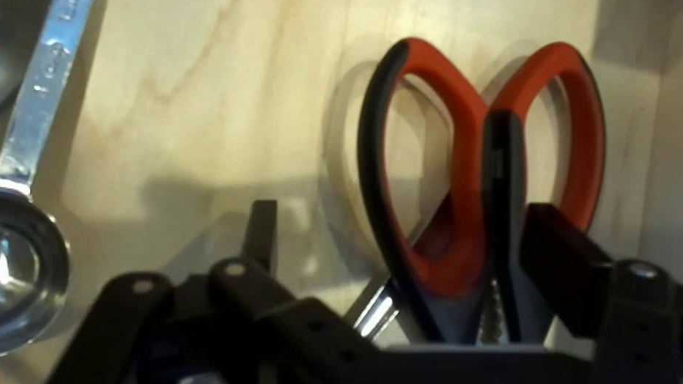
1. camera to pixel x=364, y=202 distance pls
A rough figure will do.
about 17 centimetres
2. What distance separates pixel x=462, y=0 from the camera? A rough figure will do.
about 19 centimetres
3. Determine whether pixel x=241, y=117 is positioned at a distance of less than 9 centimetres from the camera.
nope
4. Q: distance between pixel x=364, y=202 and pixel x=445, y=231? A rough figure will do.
about 3 centimetres
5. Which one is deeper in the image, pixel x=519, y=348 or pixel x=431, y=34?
pixel x=431, y=34
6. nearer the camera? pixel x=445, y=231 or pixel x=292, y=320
pixel x=292, y=320
